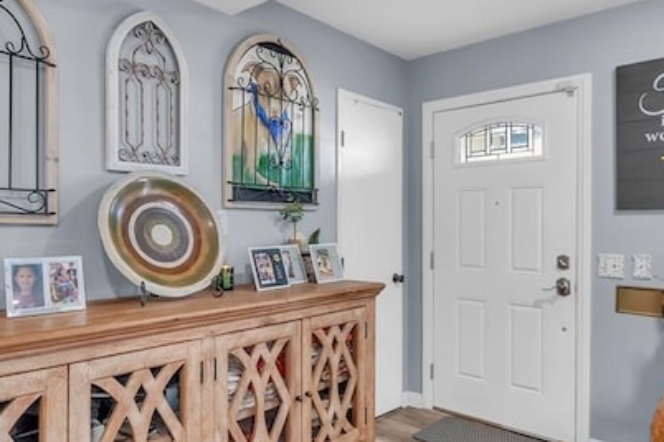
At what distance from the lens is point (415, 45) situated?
3.27 meters

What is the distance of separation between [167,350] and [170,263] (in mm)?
408

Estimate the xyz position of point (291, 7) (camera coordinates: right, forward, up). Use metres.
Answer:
(-0.22, 2.71, 1.13)

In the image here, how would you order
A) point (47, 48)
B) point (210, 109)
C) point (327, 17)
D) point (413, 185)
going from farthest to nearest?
1. point (413, 185)
2. point (327, 17)
3. point (210, 109)
4. point (47, 48)

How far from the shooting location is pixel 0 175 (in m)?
1.69

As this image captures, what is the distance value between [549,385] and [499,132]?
151cm

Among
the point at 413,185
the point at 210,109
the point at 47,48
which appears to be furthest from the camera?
the point at 413,185

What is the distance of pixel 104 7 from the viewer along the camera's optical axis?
1954 mm

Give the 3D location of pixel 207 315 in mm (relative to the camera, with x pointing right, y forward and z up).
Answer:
(-423, 1707, -321)

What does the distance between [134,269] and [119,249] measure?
0.09 m

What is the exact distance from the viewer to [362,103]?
3.16 m

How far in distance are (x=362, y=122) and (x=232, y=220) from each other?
3.83ft

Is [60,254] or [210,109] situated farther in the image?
[210,109]

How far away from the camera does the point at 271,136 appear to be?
8.51 ft

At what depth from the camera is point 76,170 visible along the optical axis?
1872mm

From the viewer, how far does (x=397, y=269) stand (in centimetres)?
343

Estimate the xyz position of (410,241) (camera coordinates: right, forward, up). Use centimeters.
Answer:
(53, 350, -14)

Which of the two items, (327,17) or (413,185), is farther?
(413,185)

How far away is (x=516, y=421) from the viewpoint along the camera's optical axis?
9.95 feet

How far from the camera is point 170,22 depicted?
2167mm

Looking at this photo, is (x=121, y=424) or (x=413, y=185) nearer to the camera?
(x=121, y=424)

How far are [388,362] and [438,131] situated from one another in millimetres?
1553

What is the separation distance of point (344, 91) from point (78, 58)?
1541mm
